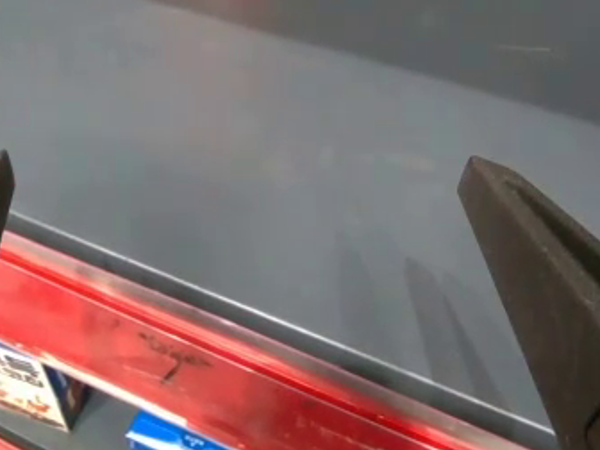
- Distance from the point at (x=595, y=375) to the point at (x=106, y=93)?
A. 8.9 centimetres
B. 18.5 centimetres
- B.
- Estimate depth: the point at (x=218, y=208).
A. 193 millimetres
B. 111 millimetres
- A.
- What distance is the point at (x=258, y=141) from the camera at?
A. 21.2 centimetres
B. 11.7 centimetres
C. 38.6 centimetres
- A.
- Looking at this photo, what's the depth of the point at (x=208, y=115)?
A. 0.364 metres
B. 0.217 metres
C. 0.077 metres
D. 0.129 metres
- B.
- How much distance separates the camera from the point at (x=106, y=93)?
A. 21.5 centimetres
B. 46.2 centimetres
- A.
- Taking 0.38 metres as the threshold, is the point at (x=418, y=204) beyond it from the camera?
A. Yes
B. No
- B.
